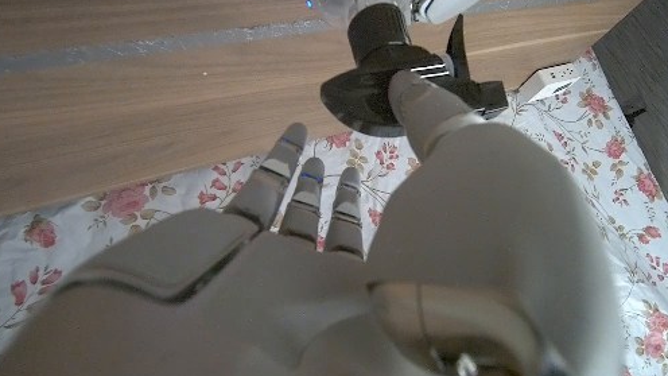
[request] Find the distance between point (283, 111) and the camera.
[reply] about 49.0 cm
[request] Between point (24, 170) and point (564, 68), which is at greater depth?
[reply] point (564, 68)
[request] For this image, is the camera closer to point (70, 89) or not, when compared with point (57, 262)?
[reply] yes
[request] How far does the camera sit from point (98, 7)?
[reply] about 27.9 cm
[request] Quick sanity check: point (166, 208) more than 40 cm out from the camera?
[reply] yes
